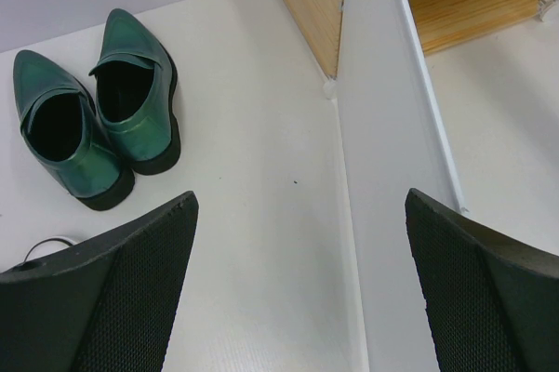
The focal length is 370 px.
Ignoring sideways offset, the shoe at [60, 131] is ahead of the fingertips along the gripper's pointing direction by 0.24 m.
Centering the tool tip on the shoe at [60, 131] calls for a sideways translation of 0.31 m left.
